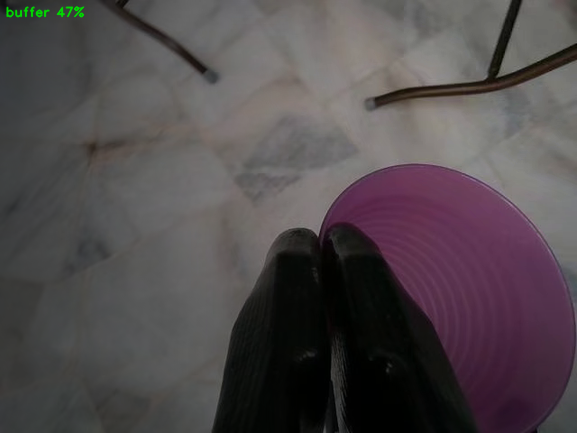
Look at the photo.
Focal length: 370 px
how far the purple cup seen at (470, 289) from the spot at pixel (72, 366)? 830 mm
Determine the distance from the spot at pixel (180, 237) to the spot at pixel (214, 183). 137 mm
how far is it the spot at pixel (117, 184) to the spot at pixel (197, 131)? 219 mm
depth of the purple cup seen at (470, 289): 128 mm
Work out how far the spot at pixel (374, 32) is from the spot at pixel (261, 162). 415 mm
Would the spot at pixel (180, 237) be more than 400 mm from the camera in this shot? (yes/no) Yes
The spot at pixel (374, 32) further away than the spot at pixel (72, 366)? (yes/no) Yes
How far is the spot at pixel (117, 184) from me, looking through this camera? 829 mm
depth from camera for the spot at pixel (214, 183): 802 mm
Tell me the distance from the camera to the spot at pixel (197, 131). 838 mm
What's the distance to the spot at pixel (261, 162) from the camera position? 802 mm
